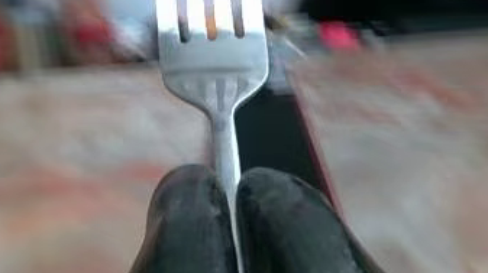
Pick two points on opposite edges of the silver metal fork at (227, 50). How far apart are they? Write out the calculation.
Actual span ≈ 2.3 cm
Edges: (159, 58), (266, 47)
Span in pixels = √((266 - 159)² + (58 - 47)²) = 108 px
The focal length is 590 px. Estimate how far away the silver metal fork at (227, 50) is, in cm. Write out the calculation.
Depth = focal length · actual span / span in pixels = 590 · 2.3 / 108 = 12.6 cm
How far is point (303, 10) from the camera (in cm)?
97.8
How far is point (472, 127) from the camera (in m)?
0.46
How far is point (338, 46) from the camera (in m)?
0.79
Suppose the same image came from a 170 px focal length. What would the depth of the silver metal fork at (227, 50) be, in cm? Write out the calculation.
Depth = focal length · actual span / span in pixels = 170 · 2.3 / 108 = 3.6 cm
